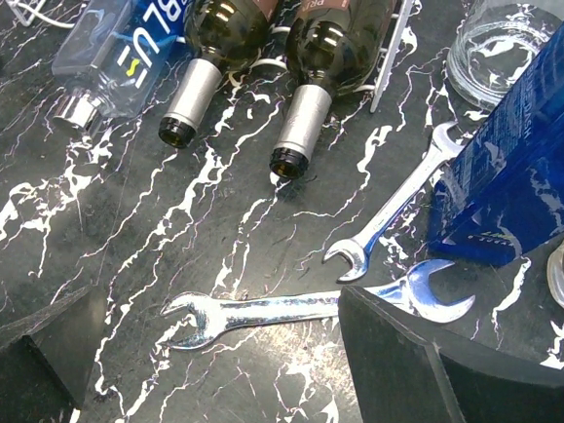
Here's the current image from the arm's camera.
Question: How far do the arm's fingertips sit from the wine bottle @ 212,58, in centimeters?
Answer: About 25.2 centimeters

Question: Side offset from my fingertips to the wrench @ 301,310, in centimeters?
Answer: Right by 5.8 centimeters

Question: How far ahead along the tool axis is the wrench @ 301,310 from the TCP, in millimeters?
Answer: About 77 millimeters

